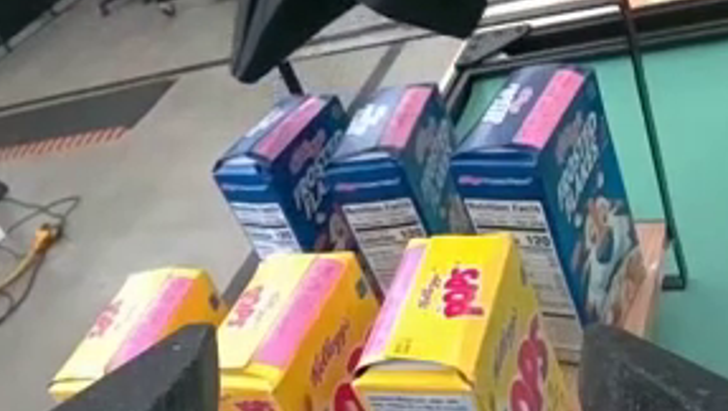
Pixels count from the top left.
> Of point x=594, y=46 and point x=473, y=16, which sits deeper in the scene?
point x=594, y=46
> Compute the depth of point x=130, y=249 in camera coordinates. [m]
approx. 2.64 m
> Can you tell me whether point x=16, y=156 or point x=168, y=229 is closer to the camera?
point x=168, y=229
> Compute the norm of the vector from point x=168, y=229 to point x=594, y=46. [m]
approx. 2.12 m
